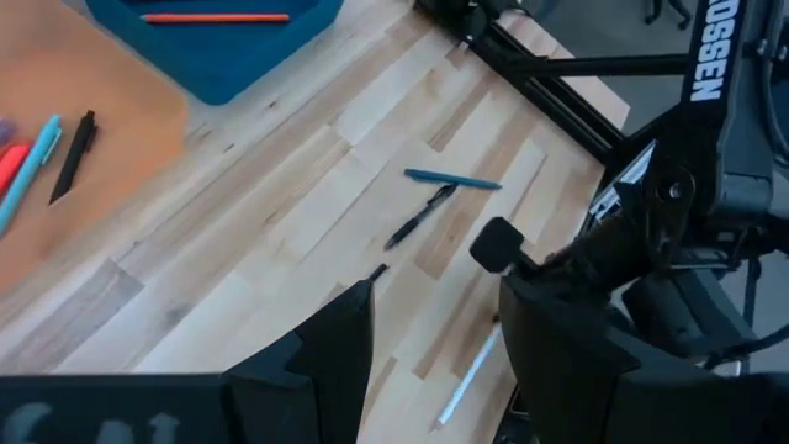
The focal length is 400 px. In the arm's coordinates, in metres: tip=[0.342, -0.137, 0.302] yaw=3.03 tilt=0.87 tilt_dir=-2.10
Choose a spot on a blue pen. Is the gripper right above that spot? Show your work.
Blue pen: pixel (40, 154)
Where the gripper would land: (266, 373)
Offset right in the image ≈ -0.219 m
Offset up in the image ≈ 0.174 m
Image right, in the arm's axes = (cos(yaw), sin(yaw)) = (cos(3.03), sin(3.03)) = (-0.994, 0.111)
Image up, in the arm's axes = (-sin(yaw), cos(yaw)) = (-0.111, -0.994)
Move = offset right × image right + offset up × image up = -0.219 × (-0.994, 0.111) + 0.174 × (-0.111, -0.994) = (0.198, -0.197) m
Target = tip + move = (0.342, -0.137) + (0.198, -0.197) = (0.540, -0.334) m
Distance to move = √(0.198² + (-0.197)²) = 0.279 m
Lined up (within 0.02 m)? 0.279 ≥ 0.02, so no
